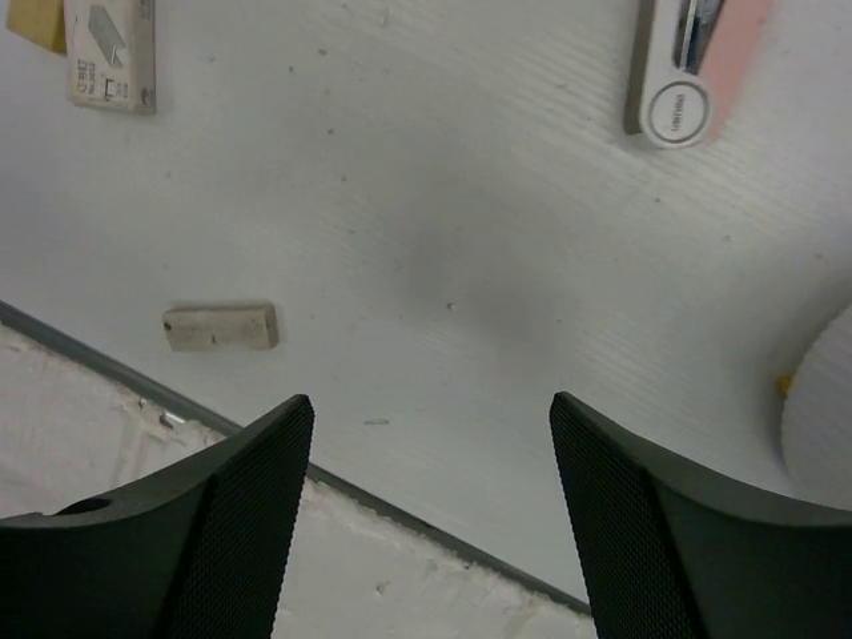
**After exchanging the two side halves of this picture, would the left half contain the part of the round white divided organizer at 818,409?**
yes

**Should a centred tool travel towards or away from the left side of the frame to grab the small white block at 196,329?**
towards

**If the image were rotated 180 degrees, which side would the round white divided organizer at 818,409 be on, left or right?**
left

